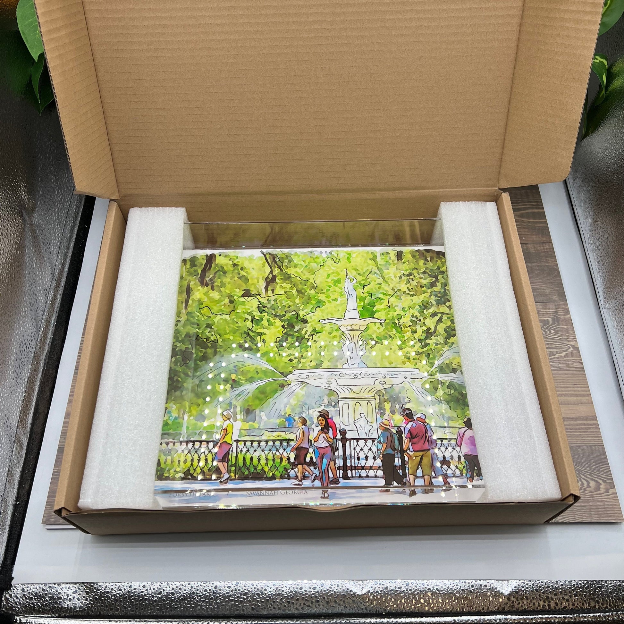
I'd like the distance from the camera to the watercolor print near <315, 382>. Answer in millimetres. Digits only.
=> 565
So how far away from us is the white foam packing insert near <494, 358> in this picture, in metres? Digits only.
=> 0.565
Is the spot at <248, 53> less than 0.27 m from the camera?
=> nope
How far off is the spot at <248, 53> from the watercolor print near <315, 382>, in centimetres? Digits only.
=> 23.2
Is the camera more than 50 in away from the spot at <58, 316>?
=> nope
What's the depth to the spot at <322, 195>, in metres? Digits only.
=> 0.619
